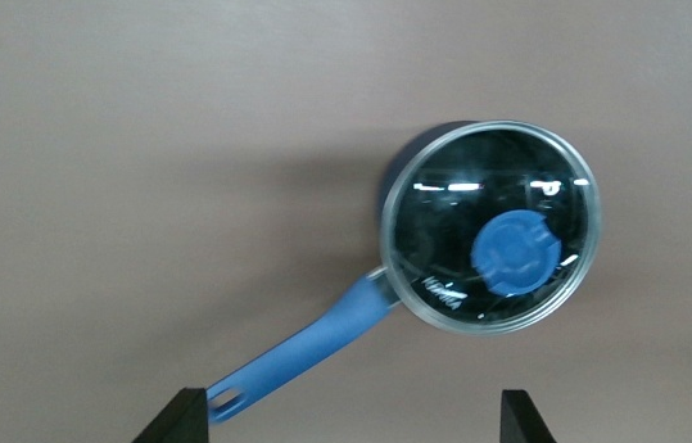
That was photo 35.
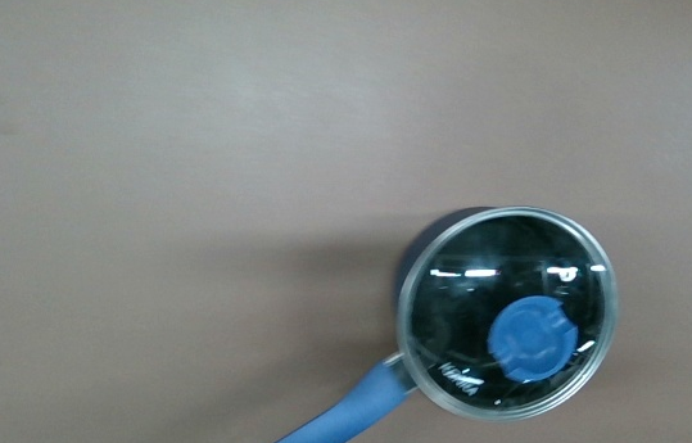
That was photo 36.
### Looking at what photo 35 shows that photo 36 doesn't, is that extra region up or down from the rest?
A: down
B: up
A

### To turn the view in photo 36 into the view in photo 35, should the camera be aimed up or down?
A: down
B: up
A

